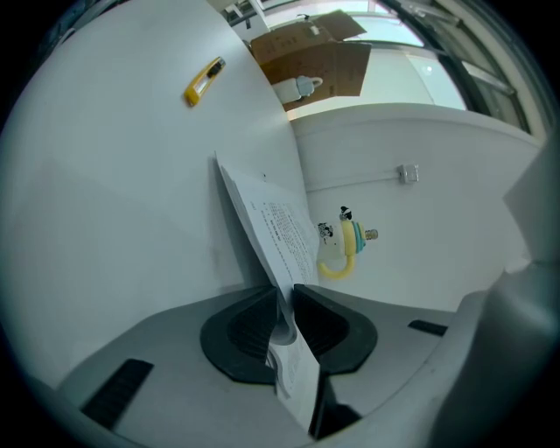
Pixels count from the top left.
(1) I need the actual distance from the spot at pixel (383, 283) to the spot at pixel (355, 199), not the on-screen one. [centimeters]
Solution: 48 cm
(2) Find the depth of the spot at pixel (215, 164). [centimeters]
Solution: 11 cm
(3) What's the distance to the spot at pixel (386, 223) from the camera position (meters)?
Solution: 0.53 m
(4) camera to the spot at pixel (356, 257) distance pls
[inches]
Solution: 23 in
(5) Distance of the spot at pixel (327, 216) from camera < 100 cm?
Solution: Yes
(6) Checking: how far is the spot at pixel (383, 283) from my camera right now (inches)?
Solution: 22 in
